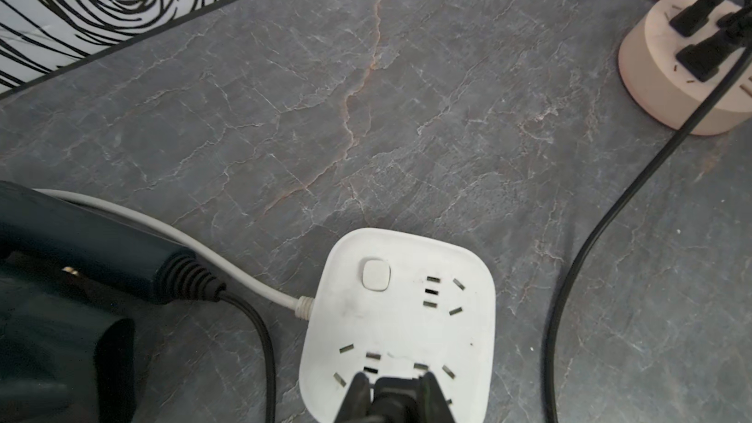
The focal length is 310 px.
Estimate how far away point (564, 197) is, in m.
0.224
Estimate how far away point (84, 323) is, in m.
0.136
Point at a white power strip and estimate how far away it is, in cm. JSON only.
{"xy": [402, 318], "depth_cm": 16.5}
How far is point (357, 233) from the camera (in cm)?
17.9
